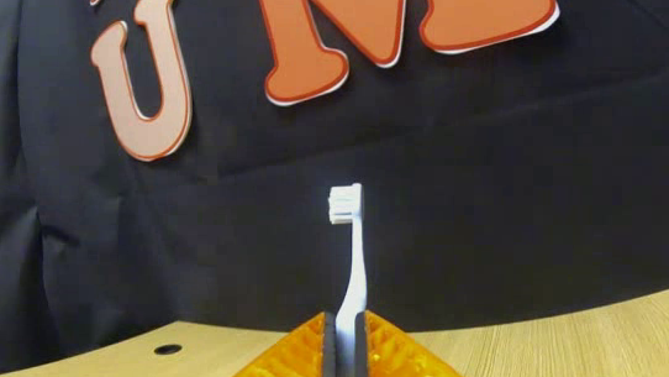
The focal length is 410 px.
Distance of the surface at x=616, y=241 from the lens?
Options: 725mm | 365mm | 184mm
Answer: 365mm
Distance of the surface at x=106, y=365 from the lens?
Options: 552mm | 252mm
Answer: 552mm
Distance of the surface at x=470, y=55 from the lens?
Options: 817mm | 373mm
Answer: 373mm
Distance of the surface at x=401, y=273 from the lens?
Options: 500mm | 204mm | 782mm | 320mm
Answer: 500mm
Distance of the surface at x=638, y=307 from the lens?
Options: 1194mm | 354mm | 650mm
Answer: 354mm
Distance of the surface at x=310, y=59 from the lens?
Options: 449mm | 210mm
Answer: 449mm
